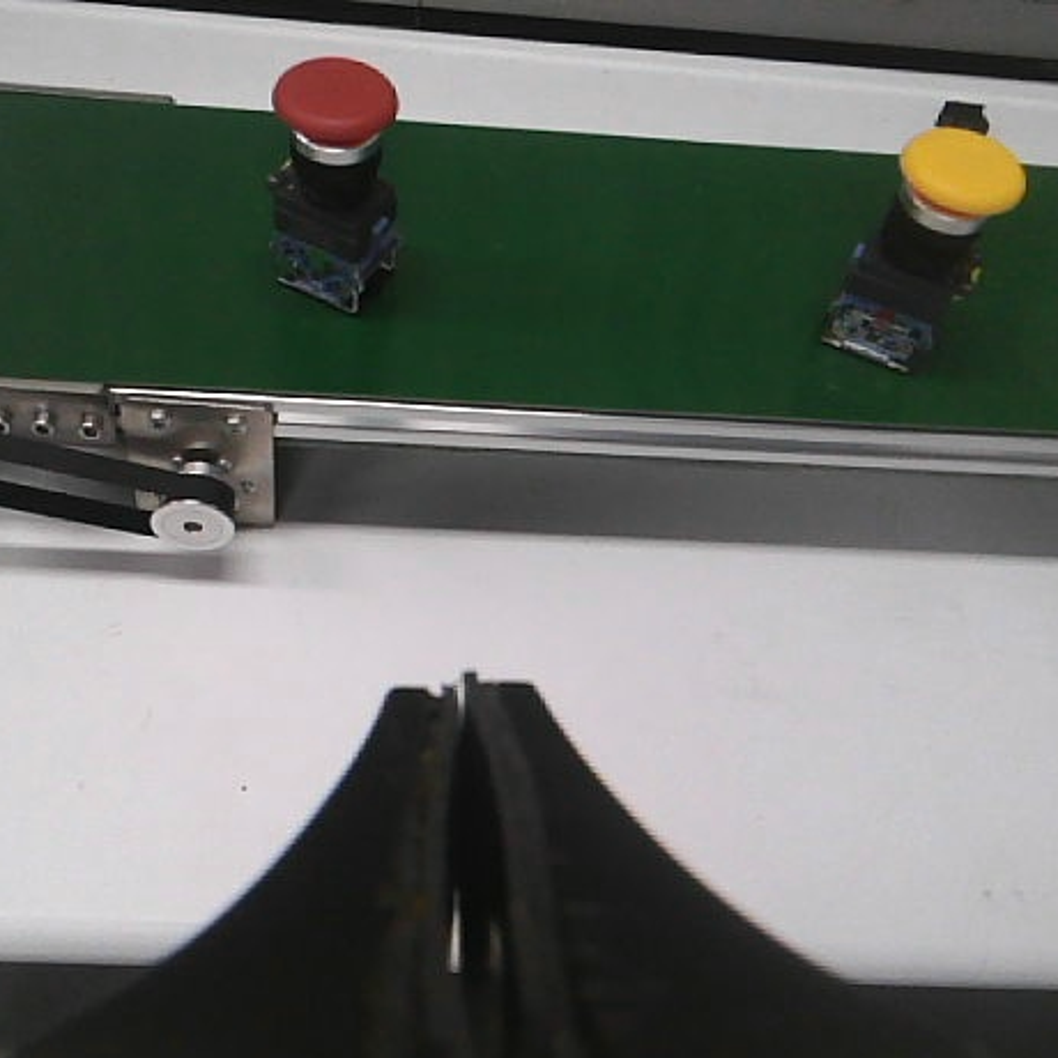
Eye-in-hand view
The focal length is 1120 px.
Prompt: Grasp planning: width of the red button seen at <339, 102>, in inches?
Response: 1.4

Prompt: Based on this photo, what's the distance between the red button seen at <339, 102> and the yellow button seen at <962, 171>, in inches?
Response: 7.6

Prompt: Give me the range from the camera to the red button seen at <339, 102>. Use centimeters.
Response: 34.0

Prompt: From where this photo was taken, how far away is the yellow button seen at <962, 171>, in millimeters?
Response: 354

